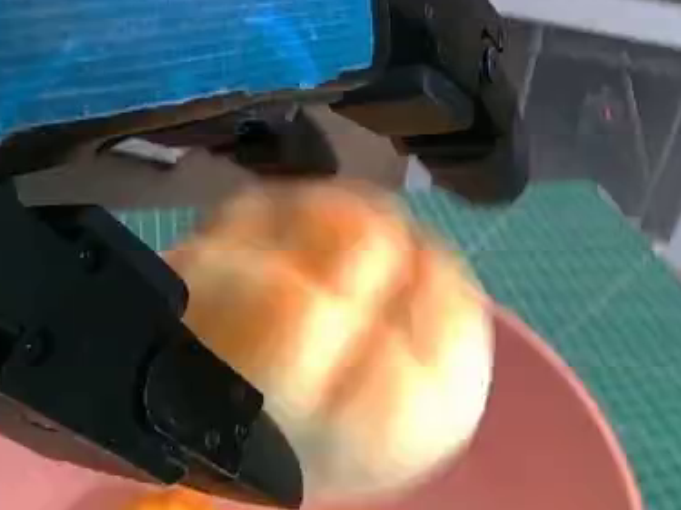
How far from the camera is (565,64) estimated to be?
3.695 ft

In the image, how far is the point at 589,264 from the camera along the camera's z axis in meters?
0.432

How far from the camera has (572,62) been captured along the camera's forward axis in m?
1.122

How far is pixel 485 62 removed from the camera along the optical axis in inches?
5.22

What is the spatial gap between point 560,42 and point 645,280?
2.575 feet

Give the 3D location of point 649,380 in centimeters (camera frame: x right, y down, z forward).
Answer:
(15.8, 6.4, 36.2)

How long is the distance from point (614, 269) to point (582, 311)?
50 mm

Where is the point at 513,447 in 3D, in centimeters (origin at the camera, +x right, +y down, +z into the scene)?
(6.0, 6.7, 25.0)

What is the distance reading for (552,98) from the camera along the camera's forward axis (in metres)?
1.177

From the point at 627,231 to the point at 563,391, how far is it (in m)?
0.259

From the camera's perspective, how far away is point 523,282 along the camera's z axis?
0.414 metres

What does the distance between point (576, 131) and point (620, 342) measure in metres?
0.906

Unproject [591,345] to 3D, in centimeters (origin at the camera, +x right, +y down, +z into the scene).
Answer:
(13.4, 4.8, 37.9)

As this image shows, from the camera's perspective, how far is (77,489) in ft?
0.790

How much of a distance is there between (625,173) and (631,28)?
0.383 m

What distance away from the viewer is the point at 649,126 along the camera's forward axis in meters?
1.179

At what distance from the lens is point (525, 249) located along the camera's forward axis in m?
0.438
